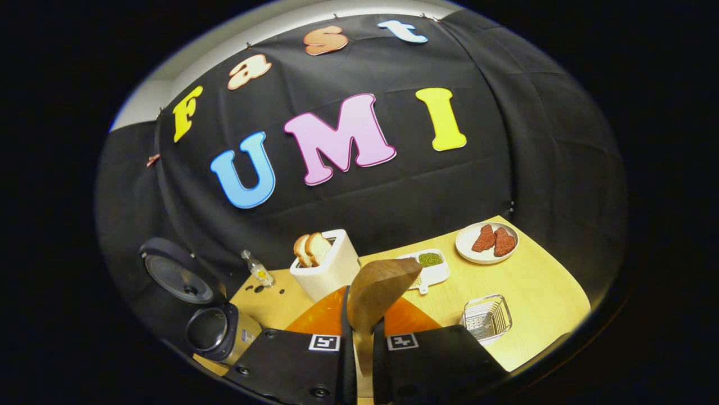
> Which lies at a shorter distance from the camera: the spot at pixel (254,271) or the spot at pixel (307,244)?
the spot at pixel (307,244)
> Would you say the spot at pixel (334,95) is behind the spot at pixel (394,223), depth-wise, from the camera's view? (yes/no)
no
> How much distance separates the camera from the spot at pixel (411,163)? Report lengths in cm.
64.6 cm
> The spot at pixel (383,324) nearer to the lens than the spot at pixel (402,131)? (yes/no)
yes
